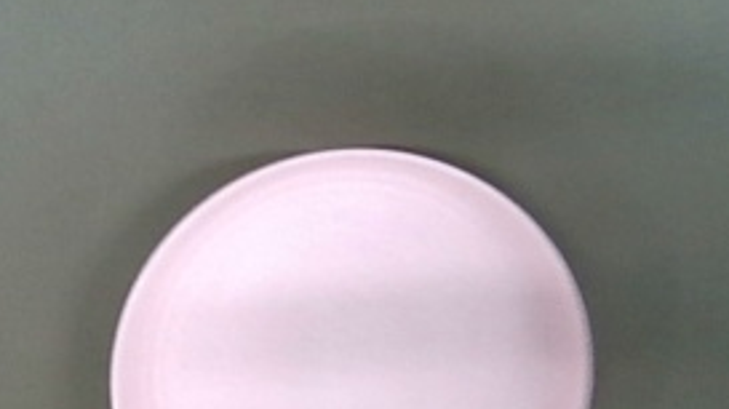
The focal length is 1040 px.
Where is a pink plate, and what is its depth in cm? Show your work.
Location: (353, 348)
Edges: (113, 375), (591, 375)
Size in the image = 591 - 113 = 478 px
Physical size ≈ 20.2 cm
Distance = focal length × physical size / size in the image = 1040 × 20.2 / 478 = 43.9 cm
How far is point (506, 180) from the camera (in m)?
0.437
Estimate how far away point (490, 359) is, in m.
0.448
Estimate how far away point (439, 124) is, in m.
0.432
